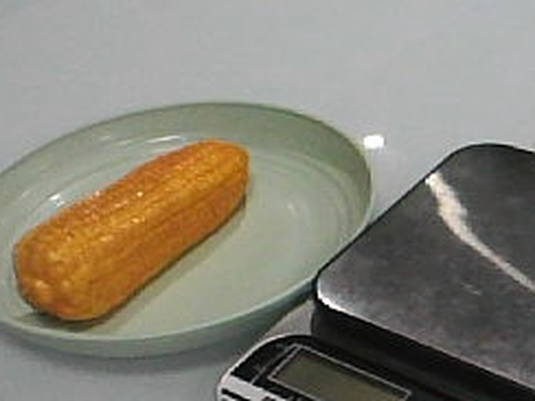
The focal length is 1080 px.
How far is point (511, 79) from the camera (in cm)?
65.5
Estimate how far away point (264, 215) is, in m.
0.54
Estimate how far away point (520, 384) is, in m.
0.39
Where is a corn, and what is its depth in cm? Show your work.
Pixel: (82, 266)
Opposite edges: (109, 184), (164, 269)
Size in pixels = sqrt((164 - 109)^2 + (269 - 184)^2) = 101 px
Actual size ≈ 4.6 cm
Depth = focal length * actual size / size in pixels = 1080 * 4.6 / 101 = 49.2 cm
